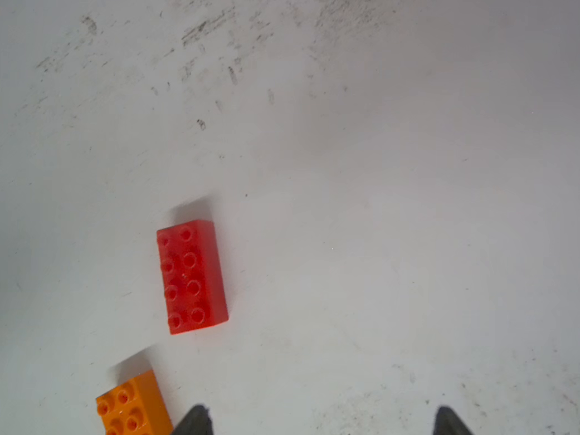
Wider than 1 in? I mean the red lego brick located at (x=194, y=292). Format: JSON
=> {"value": true}
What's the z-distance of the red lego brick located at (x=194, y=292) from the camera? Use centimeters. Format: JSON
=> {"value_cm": 23.6}
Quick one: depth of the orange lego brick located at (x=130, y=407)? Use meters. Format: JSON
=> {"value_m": 0.240}
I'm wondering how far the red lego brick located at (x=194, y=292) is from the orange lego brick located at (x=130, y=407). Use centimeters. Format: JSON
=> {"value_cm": 8.2}
